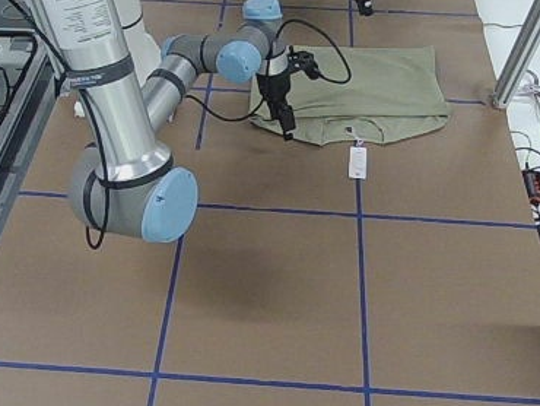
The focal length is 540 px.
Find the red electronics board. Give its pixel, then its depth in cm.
(536, 181), 137.5 cm
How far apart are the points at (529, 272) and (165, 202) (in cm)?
81.3
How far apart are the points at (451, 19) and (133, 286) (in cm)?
126.4
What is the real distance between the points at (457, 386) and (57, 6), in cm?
91.1
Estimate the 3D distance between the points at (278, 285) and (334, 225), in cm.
20.4
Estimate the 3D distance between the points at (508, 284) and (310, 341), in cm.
44.5
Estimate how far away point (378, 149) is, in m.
1.355
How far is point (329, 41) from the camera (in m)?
1.610
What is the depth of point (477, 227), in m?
1.220
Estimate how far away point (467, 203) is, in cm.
126.2
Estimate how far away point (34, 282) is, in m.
1.133
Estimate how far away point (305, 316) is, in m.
1.091
